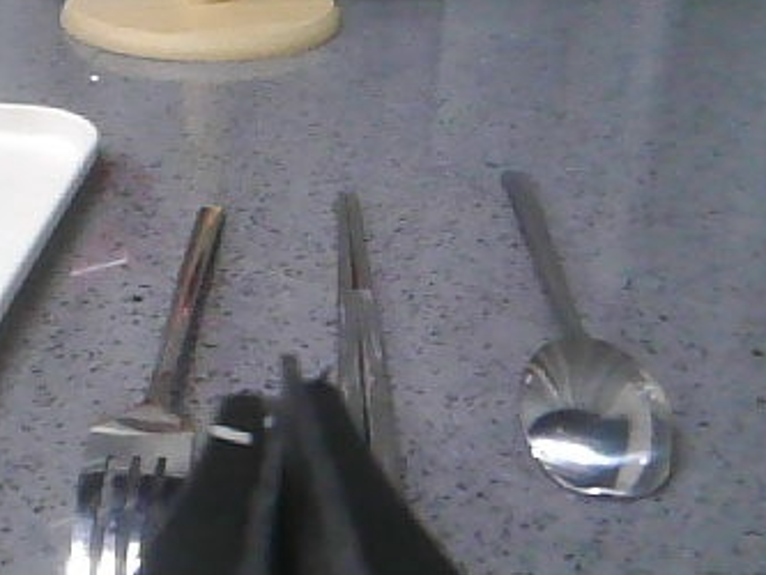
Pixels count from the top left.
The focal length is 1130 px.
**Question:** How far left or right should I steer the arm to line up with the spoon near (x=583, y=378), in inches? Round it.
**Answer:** Roughly 3 in right.

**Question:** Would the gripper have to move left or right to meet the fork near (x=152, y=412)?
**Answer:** Left!

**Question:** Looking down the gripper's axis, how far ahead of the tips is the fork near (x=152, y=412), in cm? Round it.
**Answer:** 14 cm in the pointing direction.

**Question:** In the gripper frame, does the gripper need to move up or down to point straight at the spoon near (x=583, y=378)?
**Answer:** The gripper should go down.

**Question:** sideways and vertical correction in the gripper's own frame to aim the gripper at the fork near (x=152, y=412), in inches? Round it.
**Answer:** Go 1 in left and 3 in down.

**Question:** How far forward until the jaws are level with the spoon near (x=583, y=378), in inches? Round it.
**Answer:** Something like 6 in.

